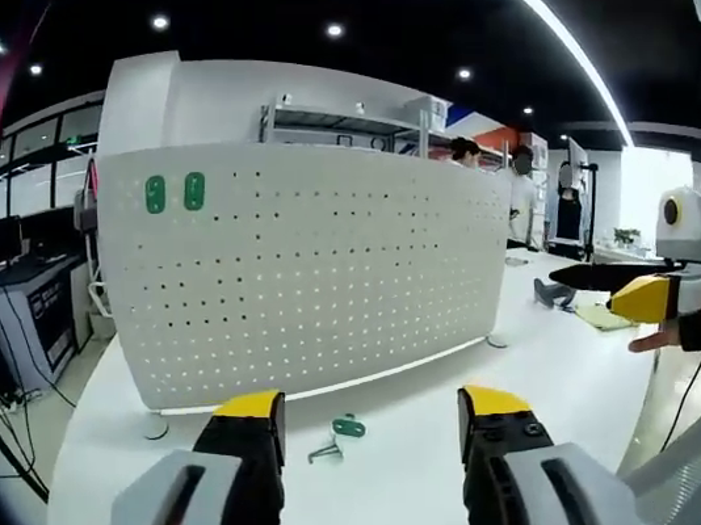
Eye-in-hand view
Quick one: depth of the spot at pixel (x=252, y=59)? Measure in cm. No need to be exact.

Roughly 219 cm.

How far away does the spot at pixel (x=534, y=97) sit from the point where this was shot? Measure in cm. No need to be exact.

It's 301 cm away.

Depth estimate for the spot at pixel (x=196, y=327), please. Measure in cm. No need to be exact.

Depth: 32 cm.

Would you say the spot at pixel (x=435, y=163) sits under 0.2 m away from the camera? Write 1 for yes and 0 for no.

0

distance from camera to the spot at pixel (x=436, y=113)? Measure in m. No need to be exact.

Looks like 2.59 m.

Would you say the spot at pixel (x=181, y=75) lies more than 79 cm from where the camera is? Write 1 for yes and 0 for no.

1

